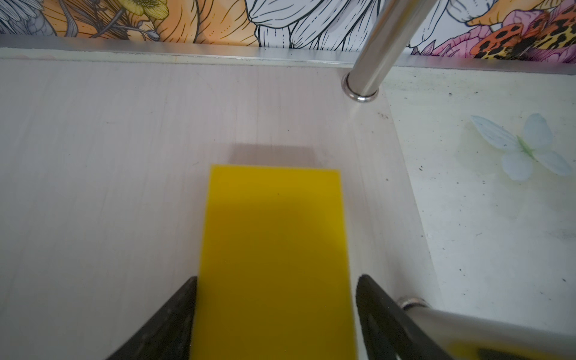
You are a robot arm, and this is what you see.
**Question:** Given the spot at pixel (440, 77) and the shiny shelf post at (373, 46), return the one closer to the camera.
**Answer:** shiny shelf post at (373, 46)

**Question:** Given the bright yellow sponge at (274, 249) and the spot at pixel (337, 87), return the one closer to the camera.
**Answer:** bright yellow sponge at (274, 249)

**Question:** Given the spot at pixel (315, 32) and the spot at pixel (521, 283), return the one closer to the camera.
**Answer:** spot at pixel (521, 283)

